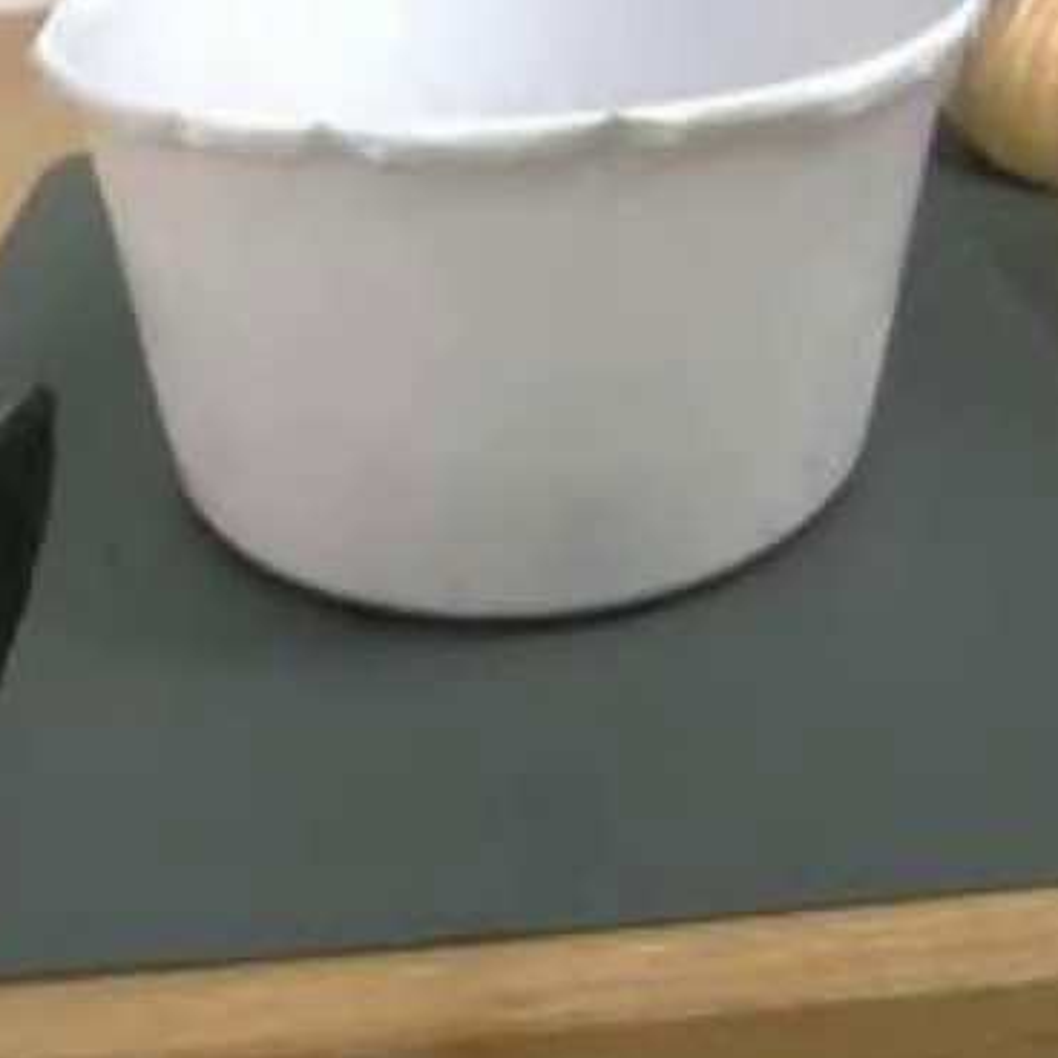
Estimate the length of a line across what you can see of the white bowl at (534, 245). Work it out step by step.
True span ≈ 18.0 cm
Opposite edges: (124, 277), (916, 216)
Span in pixels = √((916 - 124)² + (277 - 216)²) = 794 px
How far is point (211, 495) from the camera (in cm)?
33.7
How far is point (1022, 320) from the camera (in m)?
0.421
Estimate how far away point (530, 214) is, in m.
0.271
